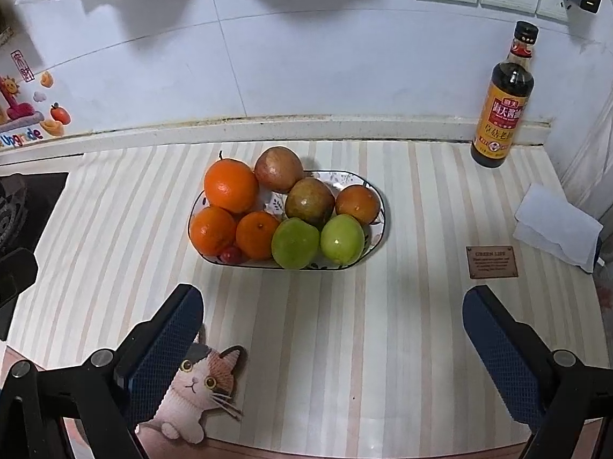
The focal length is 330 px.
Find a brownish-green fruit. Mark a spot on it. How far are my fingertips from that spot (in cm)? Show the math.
Where the fingertips would meet: pixel (333, 287), depth: about 12.9 cm
Brownish-green fruit: pixel (311, 199), depth: about 42.8 cm
Ahead = object depth - fingertip depth = 42.8 - 12.9 = 29.9 cm
Right of the fingertips: about -2.5 cm
Down from the fingertips: about -3.1 cm
Total distance = sqrt(ahead^2 + right^2 + down^2) = sqrt(29.9^2 + (-2.5)^2 + (-3.1)^2) = 30.2 cm
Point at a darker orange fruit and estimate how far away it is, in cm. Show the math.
Pixel: (254, 231)
Opposite edges: (250, 258), (261, 211)
Size in the image = sqrt((261 - 250)^2 + (258 - 211)^2) = 48 px
Actual size: about 6.4 cm
Depth = focal length * actual size / size in the image = 330 * 6.4 / 48 = 44.0 cm
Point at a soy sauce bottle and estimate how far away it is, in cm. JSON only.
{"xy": [511, 86], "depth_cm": 40.0}
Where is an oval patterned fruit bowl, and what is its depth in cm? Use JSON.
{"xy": [269, 201], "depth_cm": 50.4}
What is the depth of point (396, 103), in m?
0.529
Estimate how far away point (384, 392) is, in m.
0.337
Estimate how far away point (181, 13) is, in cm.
39.8
